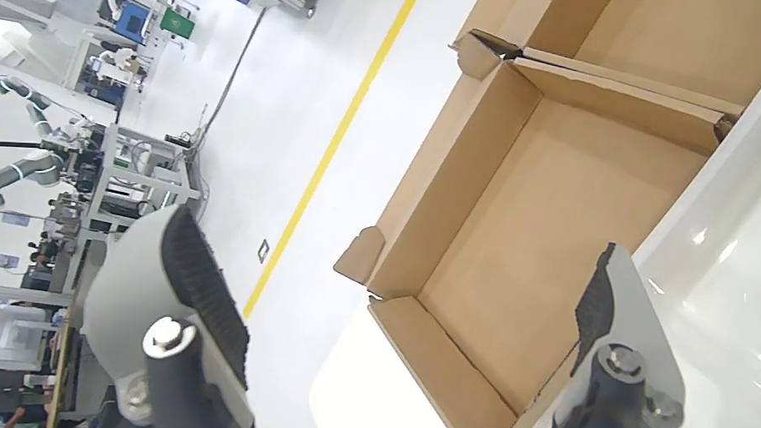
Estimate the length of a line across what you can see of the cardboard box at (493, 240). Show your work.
Real size: about 32.8 cm
Endpoints: (410, 370), (603, 72)
Size in the image = sqrt((603 - 410)^2 + (370 - 72)^2) = 355 px
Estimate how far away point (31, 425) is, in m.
3.208
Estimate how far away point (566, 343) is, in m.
0.361
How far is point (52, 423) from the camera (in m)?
2.923
